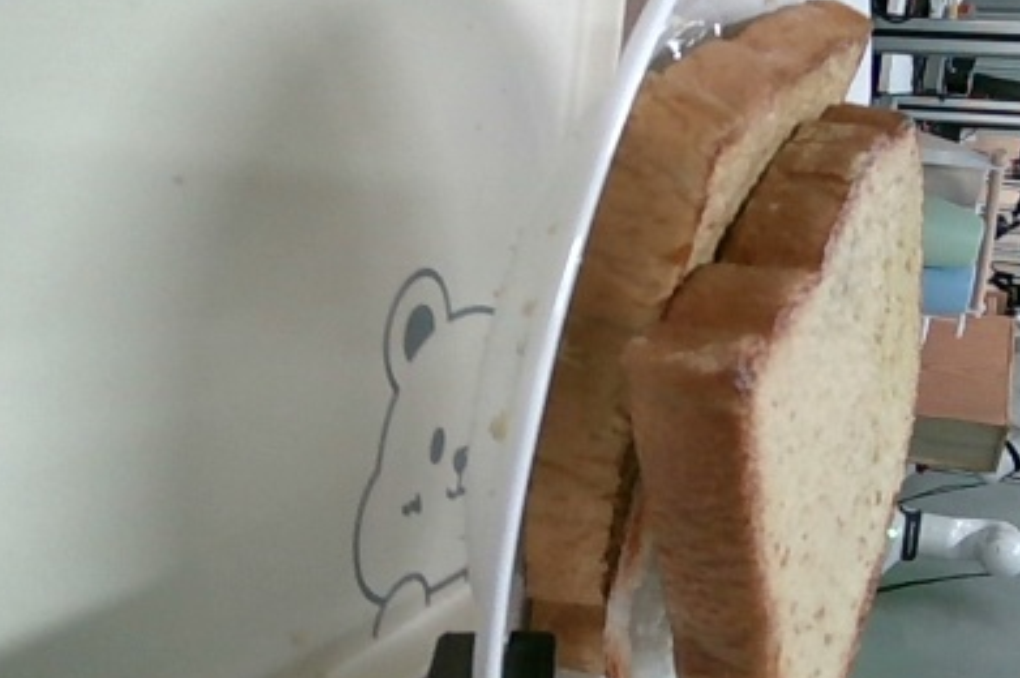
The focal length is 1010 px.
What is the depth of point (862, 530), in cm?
20.3
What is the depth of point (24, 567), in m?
0.168
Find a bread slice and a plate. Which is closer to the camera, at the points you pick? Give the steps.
Bread slice: at (713, 116), depth ≈ 16.0 cm
Plate: at (168, 16), depth ≈ 18.4 cm
Comparison: 16.0 < 18.4
Answer: bread slice
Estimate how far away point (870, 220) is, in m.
0.180
